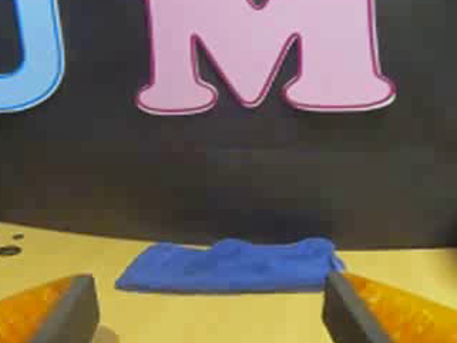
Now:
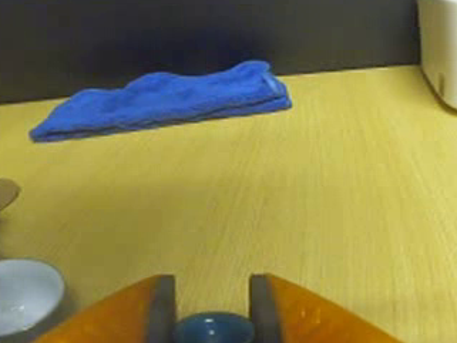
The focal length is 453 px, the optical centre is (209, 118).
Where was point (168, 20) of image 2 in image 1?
[257, 195]
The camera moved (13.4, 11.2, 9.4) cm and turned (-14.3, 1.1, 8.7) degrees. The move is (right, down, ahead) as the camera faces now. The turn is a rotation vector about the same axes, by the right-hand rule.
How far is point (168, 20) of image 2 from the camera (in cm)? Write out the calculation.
Match in image 1: (257, 195)
Lens distortion: too large to triangulate
Estimated depth ≈ 66.5 cm
